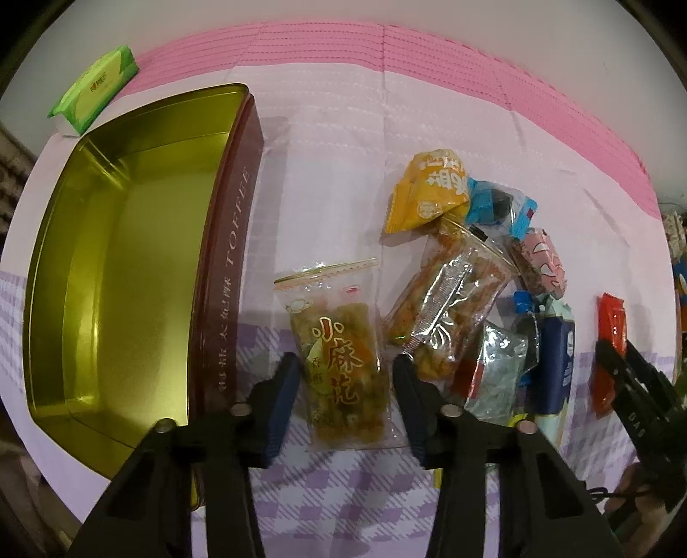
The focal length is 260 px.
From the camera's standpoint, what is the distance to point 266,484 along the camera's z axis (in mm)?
121

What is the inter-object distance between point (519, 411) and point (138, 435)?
10.21 inches

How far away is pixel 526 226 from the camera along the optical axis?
142mm

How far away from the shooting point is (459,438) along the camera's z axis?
2.44 inches

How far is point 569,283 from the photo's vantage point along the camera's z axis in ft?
0.488

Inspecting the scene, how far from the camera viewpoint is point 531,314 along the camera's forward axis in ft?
0.437

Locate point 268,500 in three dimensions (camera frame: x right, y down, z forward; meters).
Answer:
(-0.045, 0.126, 0.118)

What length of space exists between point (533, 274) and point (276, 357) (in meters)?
0.167

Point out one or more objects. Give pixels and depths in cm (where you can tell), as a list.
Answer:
- open TOFFEE tin (228, 265): 12.2 cm
- clear snack packet (338, 356)

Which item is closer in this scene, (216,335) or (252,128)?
(216,335)

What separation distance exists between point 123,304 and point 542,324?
0.275m

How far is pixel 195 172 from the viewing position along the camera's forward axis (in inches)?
6.05

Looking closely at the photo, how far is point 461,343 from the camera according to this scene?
0.128m

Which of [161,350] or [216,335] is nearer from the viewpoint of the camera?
[216,335]

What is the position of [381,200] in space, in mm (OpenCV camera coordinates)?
(23, -55, 153)

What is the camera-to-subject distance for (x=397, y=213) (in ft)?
0.464

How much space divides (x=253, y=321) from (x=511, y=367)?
145mm
